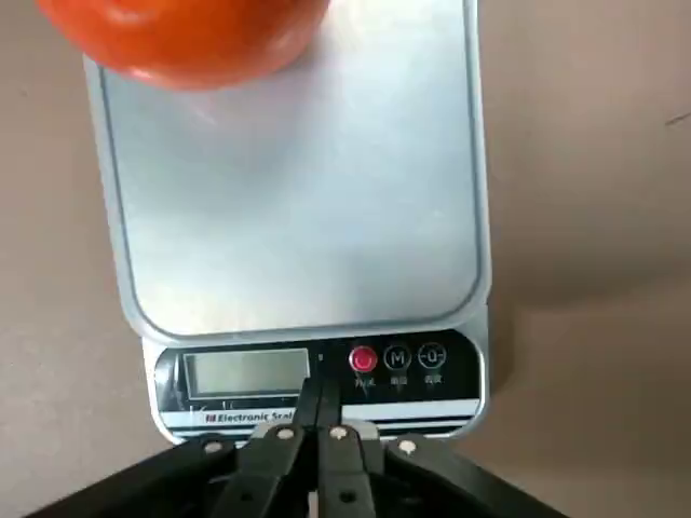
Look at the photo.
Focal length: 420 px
Give the 3D coordinates of the display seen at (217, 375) relative to the camera origin, in centimeters, with the axis convention x right, y down, z forward.
(-5.6, 4.8, 18.2)
Determine the vector, in centimeters, from the camera's origin to the red button, with components along x right, y down, z forward.
(0.7, 4.0, 17.8)
